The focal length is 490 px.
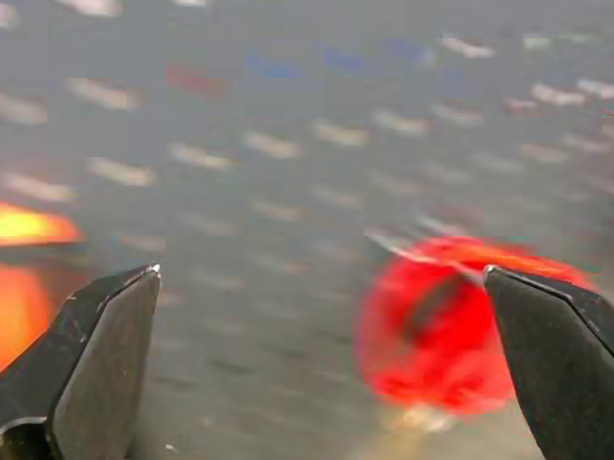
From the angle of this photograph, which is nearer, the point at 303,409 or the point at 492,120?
the point at 492,120

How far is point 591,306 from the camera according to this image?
80 mm

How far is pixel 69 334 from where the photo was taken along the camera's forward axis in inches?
2.73

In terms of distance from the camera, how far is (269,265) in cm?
17.9

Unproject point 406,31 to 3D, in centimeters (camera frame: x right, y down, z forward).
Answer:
(3.1, -6.2, 15.7)

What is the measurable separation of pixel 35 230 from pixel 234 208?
6.2 centimetres

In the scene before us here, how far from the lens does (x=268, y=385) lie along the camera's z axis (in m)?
0.21

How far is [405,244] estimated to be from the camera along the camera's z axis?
0.20 m

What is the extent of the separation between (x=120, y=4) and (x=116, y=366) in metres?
0.10

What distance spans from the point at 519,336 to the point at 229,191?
9.8cm

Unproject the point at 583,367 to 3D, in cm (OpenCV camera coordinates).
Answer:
(4.3, 2.2, 7.6)

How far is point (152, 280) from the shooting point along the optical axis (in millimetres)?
98

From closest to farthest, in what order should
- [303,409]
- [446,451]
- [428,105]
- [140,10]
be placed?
[140,10], [428,105], [303,409], [446,451]

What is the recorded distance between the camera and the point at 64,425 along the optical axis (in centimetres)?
5.9

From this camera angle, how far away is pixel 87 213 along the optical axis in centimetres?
14.6

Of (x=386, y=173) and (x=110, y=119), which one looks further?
(x=386, y=173)

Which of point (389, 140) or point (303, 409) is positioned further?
point (303, 409)

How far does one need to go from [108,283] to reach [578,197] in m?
0.21

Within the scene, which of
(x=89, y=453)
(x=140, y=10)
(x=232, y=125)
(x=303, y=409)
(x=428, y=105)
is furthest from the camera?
(x=303, y=409)

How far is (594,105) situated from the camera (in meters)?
0.20

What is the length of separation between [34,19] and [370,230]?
0.13 meters

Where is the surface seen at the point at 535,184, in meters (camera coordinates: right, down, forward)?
(0.095, -0.019, 0.209)

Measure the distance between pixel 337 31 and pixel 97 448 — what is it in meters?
0.13
